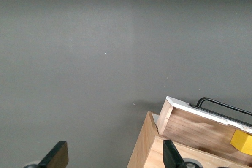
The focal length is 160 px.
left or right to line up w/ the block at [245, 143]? Should be right.
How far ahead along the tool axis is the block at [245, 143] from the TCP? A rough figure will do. That'd be 25 cm.
